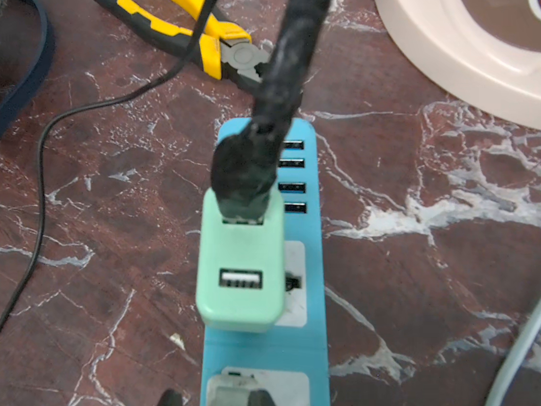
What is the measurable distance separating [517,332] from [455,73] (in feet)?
0.436

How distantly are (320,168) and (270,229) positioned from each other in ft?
0.344

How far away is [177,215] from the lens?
180 millimetres

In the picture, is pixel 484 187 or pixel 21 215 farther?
pixel 484 187

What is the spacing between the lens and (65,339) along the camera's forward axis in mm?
149

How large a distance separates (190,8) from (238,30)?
4.8 centimetres

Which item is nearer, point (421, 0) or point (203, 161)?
point (203, 161)

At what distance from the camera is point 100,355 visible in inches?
5.83

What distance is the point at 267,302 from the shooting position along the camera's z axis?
0.317 ft

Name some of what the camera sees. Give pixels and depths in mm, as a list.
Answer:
- pliers [211,53]: 204 mm
- power strip [263,351]: 125 mm

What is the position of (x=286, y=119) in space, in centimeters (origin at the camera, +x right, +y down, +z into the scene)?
(0.3, -1.6, 6.9)

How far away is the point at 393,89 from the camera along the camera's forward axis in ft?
0.735

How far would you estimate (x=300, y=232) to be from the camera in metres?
0.147

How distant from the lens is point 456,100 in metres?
0.223

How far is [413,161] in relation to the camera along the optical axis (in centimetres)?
20.5

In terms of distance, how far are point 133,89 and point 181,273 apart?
0.123m

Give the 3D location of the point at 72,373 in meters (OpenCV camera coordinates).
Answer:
(-0.098, 0.078, 0.144)

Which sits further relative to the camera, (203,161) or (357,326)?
(203,161)
